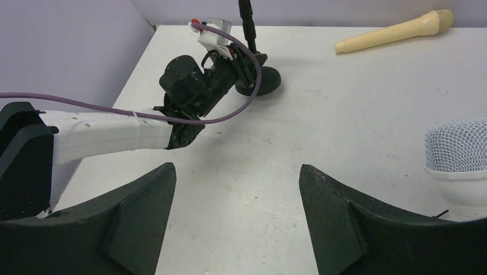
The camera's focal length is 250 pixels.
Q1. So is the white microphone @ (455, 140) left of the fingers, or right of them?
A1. right

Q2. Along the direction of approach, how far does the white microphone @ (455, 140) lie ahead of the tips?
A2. about 0.8 inches

